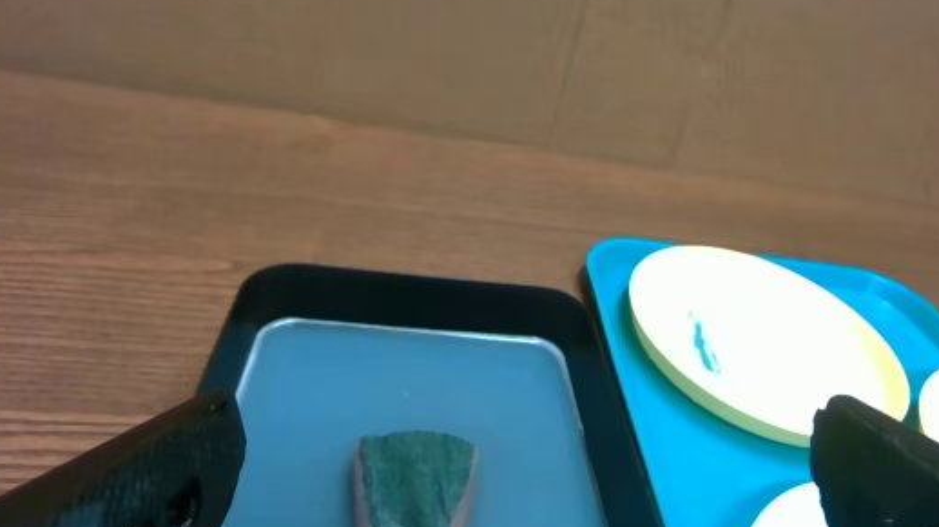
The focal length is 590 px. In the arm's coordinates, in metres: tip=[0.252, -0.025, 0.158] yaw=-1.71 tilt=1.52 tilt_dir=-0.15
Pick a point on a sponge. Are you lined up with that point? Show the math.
Sponge: pixel (412, 464)
Spot straight below the gripper: below the image
Gap right in the image ≈ -0.016 m
Gap up in the image ≈ 0.104 m
Image right, in the arm's axes = (cos(yaw), sin(yaw)) = (cos(-1.71), sin(-1.71)) = (-0.139, -0.990)
Image up, in the arm's axes = (-sin(yaw), cos(yaw)) = (0.990, -0.139)
Move = gap right × image right + gap up × image up = -0.016 × (-0.139, -0.990) + 0.104 × (0.990, -0.139) = (0.105, 0.001) m
Goal = tip + move = (0.252, -0.025) + (0.105, 0.001) = (0.357, -0.024) m
Distance to move = √(0.105² + 0.001²) = 0.105 m
Lined up (within 0.02 m)? 0.105 ≥ 0.02, so no
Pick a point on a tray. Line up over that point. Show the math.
Tray: pixel (718, 468)
Spot straight below the gripper: below the image
Gap right in the image ≈ 0.144 m
Gap up in the image ≈ 0.140 m
Image right, in the arm's axes = (cos(yaw), sin(yaw)) = (cos(-1.71), sin(-1.71)) = (-0.139, -0.990)
Image up, in the arm's axes = (-sin(yaw), cos(yaw)) = (0.990, -0.139)
Move = gap right × image right + gap up × image up = 0.144 × (-0.139, -0.990) + 0.140 × (0.990, -0.139) = (0.119, -0.162) m
Goal = tip + move = (0.252, -0.025) + (0.119, -0.162) = (0.371, -0.187) m
Distance to move = √(0.119² + (-0.162)²) = 0.201 m
Lined up before the move (within 0.02 m)? 0.201 ≥ 0.02, so no
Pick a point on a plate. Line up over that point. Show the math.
Plate: pixel (755, 339)
Spot straight below the gripper: below the image
Gap right in the image ≈ 0.203 m
Gap up in the image ≈ 0.255 m
Image right, in the arm's axes = (cos(yaw), sin(yaw)) = (cos(-1.71), sin(-1.71)) = (-0.139, -0.990)
Image up, in the arm's axes = (-sin(yaw), cos(yaw)) = (0.990, -0.139)
Move = gap right × image right + gap up × image up = 0.203 × (-0.139, -0.990) + 0.255 × (0.990, -0.139) = (0.224, -0.236) m
Goal = tip + move = (0.252, -0.025) + (0.224, -0.236) = (0.476, -0.261) m
Distance to move = √(0.224² + (-0.236)²) = 0.325 m
Lined up before the move (within 0.02 m)? 0.325 ≥ 0.02, so no
